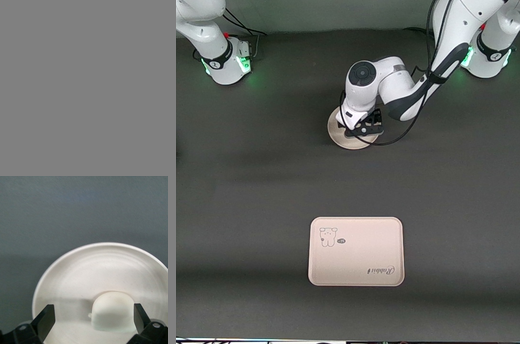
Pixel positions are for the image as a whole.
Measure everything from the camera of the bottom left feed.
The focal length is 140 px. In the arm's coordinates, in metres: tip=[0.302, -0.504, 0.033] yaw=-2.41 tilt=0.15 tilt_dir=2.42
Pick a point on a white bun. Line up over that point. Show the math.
White bun: at (112, 313)
Going straight down, the gripper lands at: (95, 303)
Gap right in the image ≈ 0.023 m
Gap up in the image ≈ -0.010 m
Image right, in the arm's axes = (cos(yaw), sin(yaw)) = (cos(-2.41), sin(-2.41)) = (-0.744, -0.668)
Image up, in the arm's axes = (-sin(yaw), cos(yaw)) = (0.668, -0.744)
Move = gap right × image right + gap up × image up = 0.023 × (-0.744, -0.668) + (-0.010) × (0.668, -0.744) = (-0.024, -0.008) m
Target = tip + move = (0.302, -0.504) + (-0.024, -0.008) = (0.278, -0.512) m
Length of the move = √((-0.024)² + (-0.008)²) = 0.025 m
Lined up to begin with (within 0.02 m)? 0.025 ≥ 0.02, so no
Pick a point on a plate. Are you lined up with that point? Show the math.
Plate: at (95, 267)
Going straight down, the gripper lands at: (95, 303)
Gap right in the image ≈ 0.002 m
Gap up in the image ≈ 0.048 m
Image right, in the arm's axes = (cos(yaw), sin(yaw)) = (cos(-2.41), sin(-2.41)) = (-0.744, -0.668)
Image up, in the arm's axes = (-sin(yaw), cos(yaw)) = (0.668, -0.744)
Move = gap right × image right + gap up × image up = 0.002 × (-0.744, -0.668) + 0.048 × (0.668, -0.744) = (0.031, -0.037) m
Target = tip + move = (0.302, -0.504) + (0.031, -0.037) = (0.333, -0.541) m
Length of the move = √(0.031² + (-0.037)²) = 0.048 m
Lined up (within 0.02 m)? 0.048 ≥ 0.02, so no
